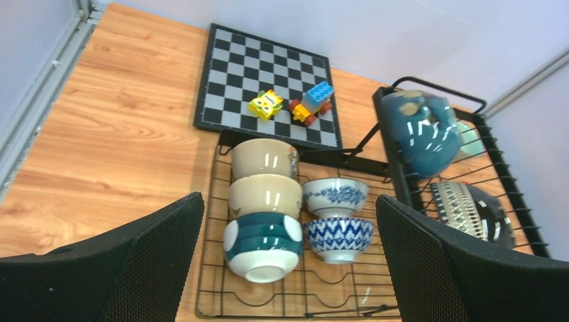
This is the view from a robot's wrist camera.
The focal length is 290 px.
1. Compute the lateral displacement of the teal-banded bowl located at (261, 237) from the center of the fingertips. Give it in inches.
It comes to 1.4 in left.
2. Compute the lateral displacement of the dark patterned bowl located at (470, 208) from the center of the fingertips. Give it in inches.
It comes to 6.9 in right.
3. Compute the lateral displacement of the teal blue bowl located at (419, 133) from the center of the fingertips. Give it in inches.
It comes to 5.6 in right.
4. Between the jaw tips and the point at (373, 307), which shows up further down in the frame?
The point at (373, 307) is further down in the frame.
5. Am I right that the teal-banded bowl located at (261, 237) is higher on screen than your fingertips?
No.
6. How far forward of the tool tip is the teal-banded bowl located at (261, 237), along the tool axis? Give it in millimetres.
The teal-banded bowl located at (261, 237): 82 mm.
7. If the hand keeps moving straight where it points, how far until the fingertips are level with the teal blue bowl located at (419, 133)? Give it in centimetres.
Around 15.1 cm to go.
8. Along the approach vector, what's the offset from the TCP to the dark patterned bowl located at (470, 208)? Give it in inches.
About 2.7 in along the axis.
